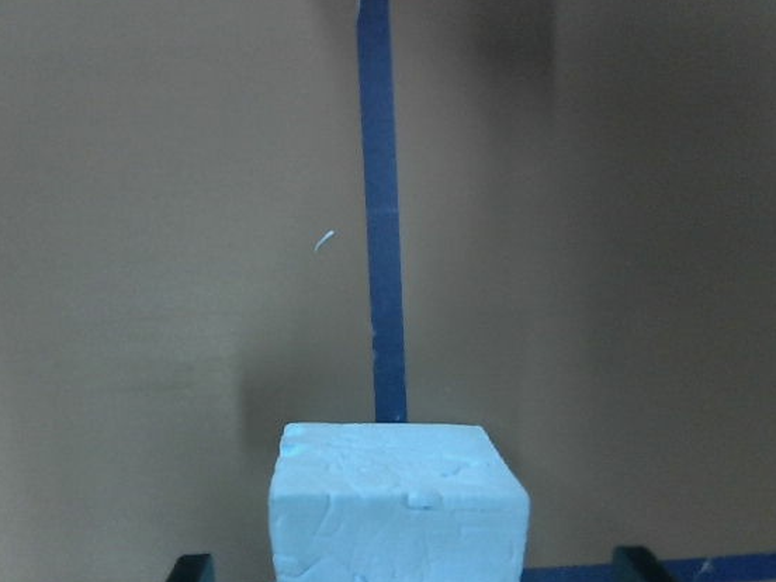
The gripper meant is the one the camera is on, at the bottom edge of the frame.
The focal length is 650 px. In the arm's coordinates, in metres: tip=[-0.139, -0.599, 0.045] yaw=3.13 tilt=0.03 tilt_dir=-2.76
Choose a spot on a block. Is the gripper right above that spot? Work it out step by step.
Block: pixel (397, 547)
Where the gripper would land: (408, 565)
Gap right in the picture ≈ -0.003 m
Gap up in the picture ≈ 0.011 m
Picture right, in the arm's axes = (cos(yaw), sin(yaw)) = (cos(3.13), sin(3.13)) = (-1.000, 0.012)
Picture up, in the arm's axes = (-sin(yaw), cos(yaw)) = (-0.012, -1.000)
Move = gap right * picture right + gap up * picture up = -0.003 * (-1.000, 0.012) + 0.011 * (-0.012, -1.000) = (0.003, -0.011) m
Goal = tip + move = (-0.139, -0.599) + (0.003, -0.011) = (-0.136, -0.610) m
Distance to move = sqrt(0.003^2 + (-0.011)^2) = 0.011 m
Lined up (within 0.02 m)? 0.011 < 0.02, so yes
